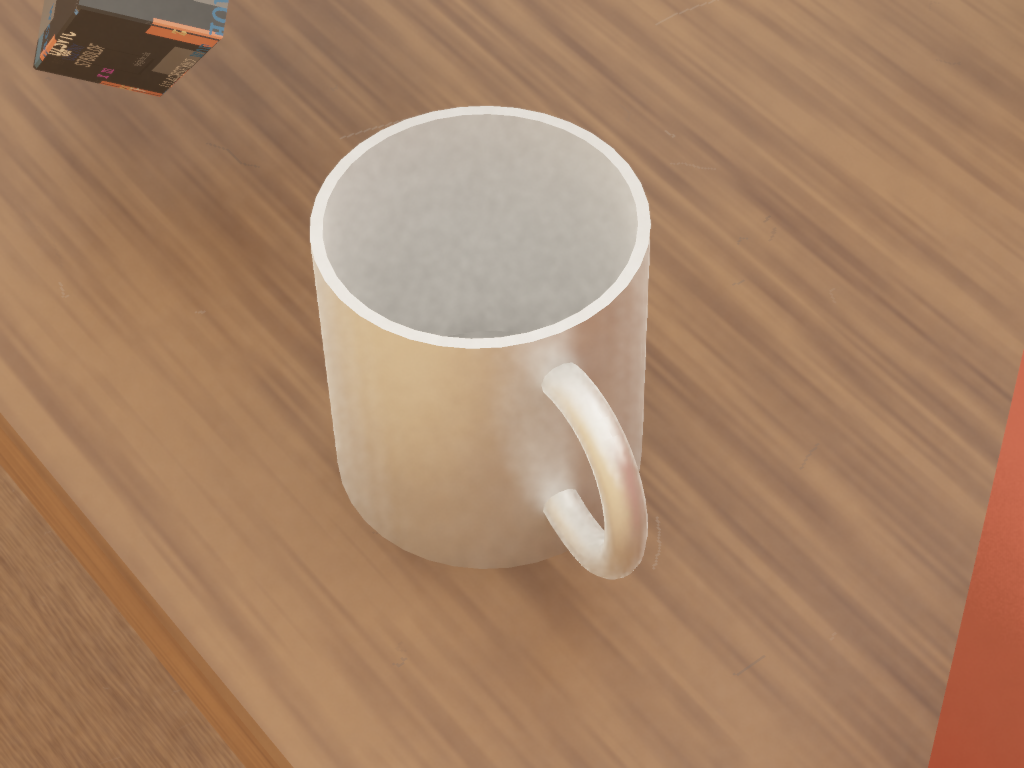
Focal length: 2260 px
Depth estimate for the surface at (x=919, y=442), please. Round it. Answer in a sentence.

The surface at (x=919, y=442) has a depth from the camera of 60 cm.

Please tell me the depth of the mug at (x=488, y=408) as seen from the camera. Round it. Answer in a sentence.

The mug at (x=488, y=408) appears at a camera distance of 53 cm.

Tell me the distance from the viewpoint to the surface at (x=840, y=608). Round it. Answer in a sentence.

Looking through the camera, the surface at (x=840, y=608) is about 56 cm away.

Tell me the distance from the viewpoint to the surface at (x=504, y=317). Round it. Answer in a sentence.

The image puts the surface at (x=504, y=317) at a depth of 62 cm.

